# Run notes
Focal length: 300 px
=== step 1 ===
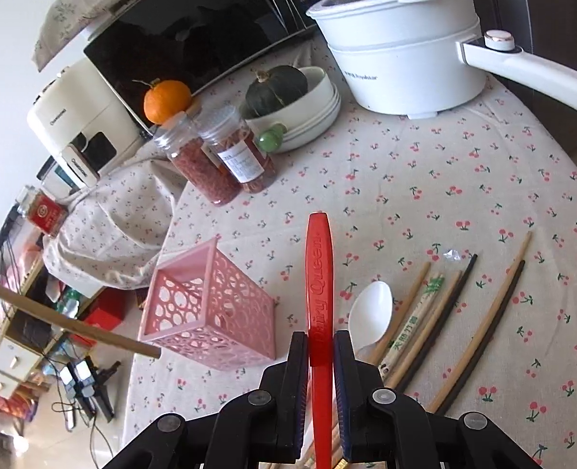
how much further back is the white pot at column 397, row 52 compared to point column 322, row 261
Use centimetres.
16.3 cm.
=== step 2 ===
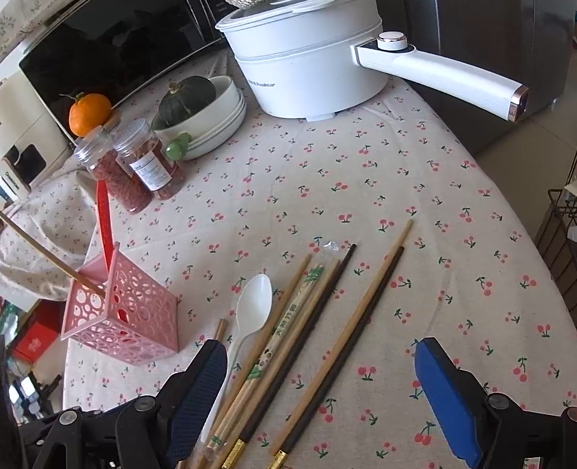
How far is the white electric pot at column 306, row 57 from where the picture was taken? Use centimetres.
31.7 cm.
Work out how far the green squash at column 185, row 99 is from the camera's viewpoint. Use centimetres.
40.0 cm.
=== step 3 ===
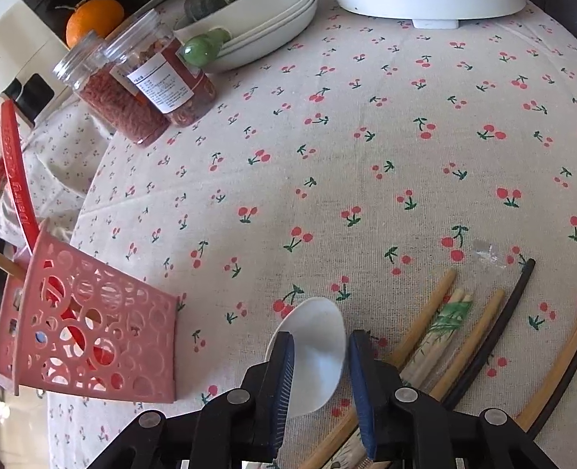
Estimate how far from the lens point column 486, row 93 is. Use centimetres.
14.7 cm.
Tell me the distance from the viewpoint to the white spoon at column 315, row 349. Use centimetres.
12.0 cm.
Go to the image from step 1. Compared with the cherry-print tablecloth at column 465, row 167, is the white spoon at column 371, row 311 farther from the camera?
No.
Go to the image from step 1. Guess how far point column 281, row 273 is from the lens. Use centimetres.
31.1 cm.
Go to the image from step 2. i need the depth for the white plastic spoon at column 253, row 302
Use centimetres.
26.3 cm.
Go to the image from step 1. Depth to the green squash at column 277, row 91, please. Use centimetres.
39.0 cm.
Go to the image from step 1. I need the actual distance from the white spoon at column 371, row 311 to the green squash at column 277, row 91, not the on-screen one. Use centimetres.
32.6 cm.
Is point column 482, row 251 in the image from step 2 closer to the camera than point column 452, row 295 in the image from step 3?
No.
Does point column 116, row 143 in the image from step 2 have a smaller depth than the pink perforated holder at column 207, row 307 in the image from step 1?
No.
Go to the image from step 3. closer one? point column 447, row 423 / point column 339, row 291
Point column 447, row 423.
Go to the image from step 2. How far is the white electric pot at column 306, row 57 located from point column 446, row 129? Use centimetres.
19.9 cm.
